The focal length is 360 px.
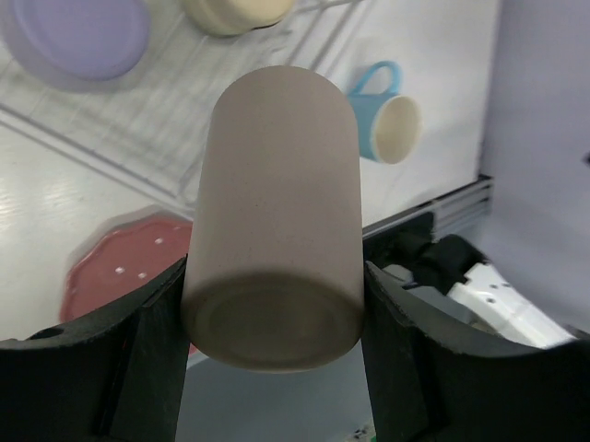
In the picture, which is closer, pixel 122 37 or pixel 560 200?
pixel 122 37

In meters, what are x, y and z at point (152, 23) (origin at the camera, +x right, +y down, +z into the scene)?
(-0.135, -0.192, 0.342)

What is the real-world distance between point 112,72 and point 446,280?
1.637 feet

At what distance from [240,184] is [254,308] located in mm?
41

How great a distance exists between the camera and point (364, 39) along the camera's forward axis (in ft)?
1.57

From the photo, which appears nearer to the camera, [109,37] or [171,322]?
[171,322]

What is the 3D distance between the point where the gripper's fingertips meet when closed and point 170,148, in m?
0.29

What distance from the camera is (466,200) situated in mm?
745

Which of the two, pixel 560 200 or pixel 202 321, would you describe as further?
pixel 560 200

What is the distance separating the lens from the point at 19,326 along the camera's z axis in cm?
37.0

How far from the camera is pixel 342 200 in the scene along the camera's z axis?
0.412 ft

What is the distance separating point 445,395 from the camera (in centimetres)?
6.0

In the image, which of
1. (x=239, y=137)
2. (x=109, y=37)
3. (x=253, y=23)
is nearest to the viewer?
(x=239, y=137)

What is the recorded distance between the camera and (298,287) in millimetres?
106

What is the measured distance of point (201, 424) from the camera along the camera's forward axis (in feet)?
1.81

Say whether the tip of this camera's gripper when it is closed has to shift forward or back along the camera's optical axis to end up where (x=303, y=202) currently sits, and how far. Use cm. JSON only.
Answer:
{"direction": "back", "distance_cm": 3.4}

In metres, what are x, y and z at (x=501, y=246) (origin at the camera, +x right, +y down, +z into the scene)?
(0.467, 0.051, 0.803)

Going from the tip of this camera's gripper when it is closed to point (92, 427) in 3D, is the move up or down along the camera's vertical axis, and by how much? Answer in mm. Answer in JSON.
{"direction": "down", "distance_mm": 23}

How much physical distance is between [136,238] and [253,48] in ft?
0.81

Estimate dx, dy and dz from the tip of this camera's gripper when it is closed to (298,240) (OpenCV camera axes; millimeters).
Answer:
(7, -12, -41)

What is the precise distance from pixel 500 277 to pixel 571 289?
0.33 m

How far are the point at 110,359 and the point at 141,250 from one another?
14.00 inches

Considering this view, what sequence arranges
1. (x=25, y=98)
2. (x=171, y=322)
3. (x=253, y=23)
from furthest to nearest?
(x=25, y=98) → (x=253, y=23) → (x=171, y=322)

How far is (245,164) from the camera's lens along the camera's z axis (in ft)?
0.41

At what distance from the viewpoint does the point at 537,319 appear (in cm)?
48.1

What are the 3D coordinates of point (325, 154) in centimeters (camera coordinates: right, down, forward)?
(1.2, -2.5, 13.3)

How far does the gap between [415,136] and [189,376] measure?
446mm
